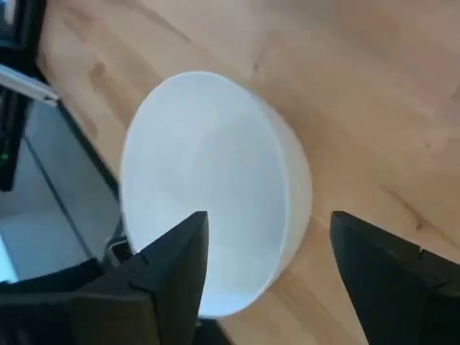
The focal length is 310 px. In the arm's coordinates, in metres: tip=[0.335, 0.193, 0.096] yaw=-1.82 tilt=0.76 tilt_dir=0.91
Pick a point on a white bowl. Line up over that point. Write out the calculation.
White bowl: pixel (214, 161)
Going straight down, the gripper lands at: (377, 193)
Offset right in the image ≈ -0.133 m
Offset up in the image ≈ 0.015 m
Image right, in the arm's axes = (cos(yaw), sin(yaw)) = (cos(-1.82), sin(-1.82)) = (-0.247, -0.969)
Image up, in the arm's axes = (-sin(yaw), cos(yaw)) = (0.969, -0.247)
Move = offset right × image right + offset up × image up = -0.133 × (-0.247, -0.969) + 0.015 × (0.969, -0.247) = (0.047, 0.125) m
Goal = tip + move = (0.335, 0.193) + (0.047, 0.125) = (0.382, 0.318) m
Length of the move = √(0.047² + 0.125²) = 0.134 m
Lined up before the move (within 0.02 m)? 0.134 ≥ 0.02, so no
